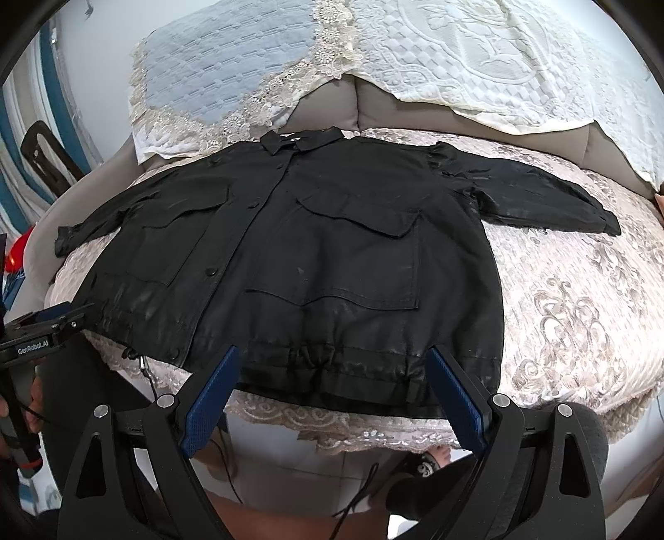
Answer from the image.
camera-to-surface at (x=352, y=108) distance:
22.0 inches
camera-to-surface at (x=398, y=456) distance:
18.8 inches
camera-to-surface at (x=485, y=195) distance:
10.3 inches
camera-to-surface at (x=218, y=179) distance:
16.8 inches
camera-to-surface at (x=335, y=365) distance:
7.1 inches
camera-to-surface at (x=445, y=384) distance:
3.4 inches
